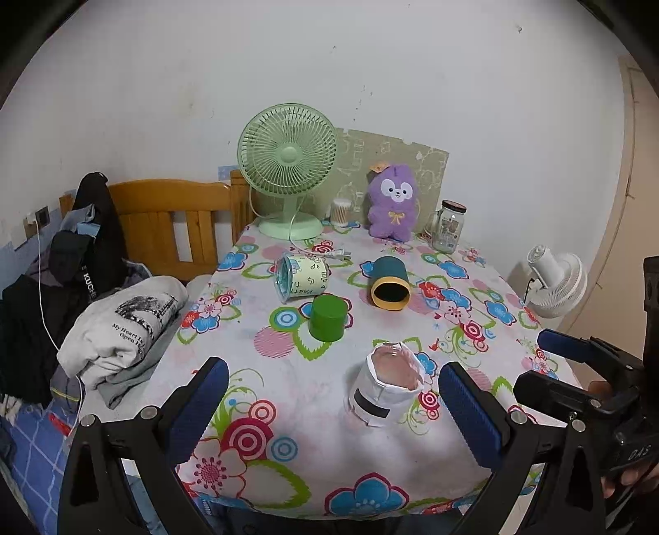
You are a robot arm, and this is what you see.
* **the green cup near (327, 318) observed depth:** 32.9 centimetres
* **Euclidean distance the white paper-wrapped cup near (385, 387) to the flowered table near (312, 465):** 10.8 centimetres
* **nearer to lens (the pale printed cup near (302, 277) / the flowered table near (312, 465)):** the flowered table
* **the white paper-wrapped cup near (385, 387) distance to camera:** 21.2 centimetres
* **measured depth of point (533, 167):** 64.4 centimetres
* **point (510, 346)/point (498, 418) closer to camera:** point (498, 418)
